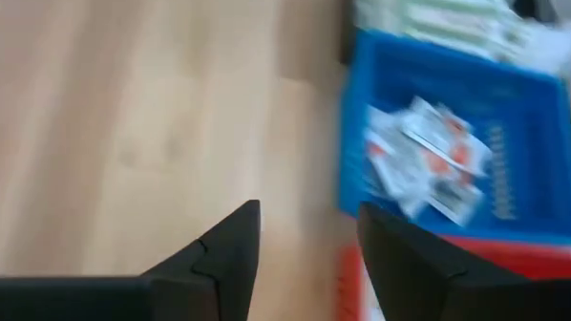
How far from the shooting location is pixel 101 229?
172 millimetres

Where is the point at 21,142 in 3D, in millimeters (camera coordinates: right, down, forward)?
(-149, -10, 171)

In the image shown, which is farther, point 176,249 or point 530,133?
point 530,133

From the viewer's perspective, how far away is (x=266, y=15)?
0.761 feet

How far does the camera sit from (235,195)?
19.6 centimetres

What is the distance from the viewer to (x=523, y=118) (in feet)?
0.743

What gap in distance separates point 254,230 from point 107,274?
0.126 meters

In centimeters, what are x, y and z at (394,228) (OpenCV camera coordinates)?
(2.9, 1.8, 8.2)

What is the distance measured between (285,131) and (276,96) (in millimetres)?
26

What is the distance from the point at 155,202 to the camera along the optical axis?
0.183 metres

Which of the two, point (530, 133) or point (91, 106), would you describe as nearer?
point (91, 106)

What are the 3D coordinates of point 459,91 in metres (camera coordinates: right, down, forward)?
(0.126, -0.050, 0.223)

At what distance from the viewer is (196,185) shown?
19.1 centimetres

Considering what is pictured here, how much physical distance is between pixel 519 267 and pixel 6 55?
33.9cm

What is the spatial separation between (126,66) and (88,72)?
0.88 inches

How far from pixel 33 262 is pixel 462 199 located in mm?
269

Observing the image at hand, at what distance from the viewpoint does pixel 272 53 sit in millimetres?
226

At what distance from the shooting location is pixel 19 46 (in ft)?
0.598

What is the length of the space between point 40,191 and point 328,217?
171mm

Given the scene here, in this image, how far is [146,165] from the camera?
0.186 m
